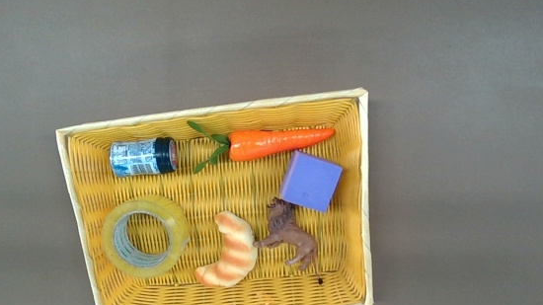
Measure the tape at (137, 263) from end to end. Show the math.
Actual span ≈ 12.1 cm
Endpoints: (103, 248), (189, 227)
Span in pixels = √((189 - 103)² + (248 - 227)²) = 89 px
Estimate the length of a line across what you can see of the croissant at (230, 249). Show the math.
Actual span ≈ 10.5 cm
Endpoints: (218, 285), (242, 219)
Span in pixels = √((242 - 218)² + (285 - 219)²) = 70 px
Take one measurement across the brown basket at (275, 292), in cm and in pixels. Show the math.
Actual span ≈ 38.7 cm
Endpoints: (80, 232), (367, 199)
Span in pixels = √((367 - 80)² + (232 - 199)²) = 289 px
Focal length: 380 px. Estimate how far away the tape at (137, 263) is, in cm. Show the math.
Depth = focal length × actual span / span in pixels = 380 × 12.1 / 89 = 51.7 cm
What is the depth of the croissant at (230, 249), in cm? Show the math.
Depth = focal length × actual span / span in pixels = 380 × 10.5 / 70 = 57.0 cm
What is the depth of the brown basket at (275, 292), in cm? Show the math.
Depth = focal length × actual span / span in pixels = 380 × 38.7 / 289 = 50.9 cm
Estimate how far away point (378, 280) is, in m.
0.57
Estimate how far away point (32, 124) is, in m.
0.54
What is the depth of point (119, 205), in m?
0.53
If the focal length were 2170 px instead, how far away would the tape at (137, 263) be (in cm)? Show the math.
Depth = focal length × actual span / span in pixels = 2170 × 12.1 / 89 = 295.0 cm
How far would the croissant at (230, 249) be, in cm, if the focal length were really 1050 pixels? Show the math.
Depth = focal length × actual span / span in pixels = 1050 × 10.5 / 70 = 157.5 cm
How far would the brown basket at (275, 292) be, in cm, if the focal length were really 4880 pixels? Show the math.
Depth = focal length × actual span / span in pixels = 4880 × 38.7 / 289 = 653.5 cm
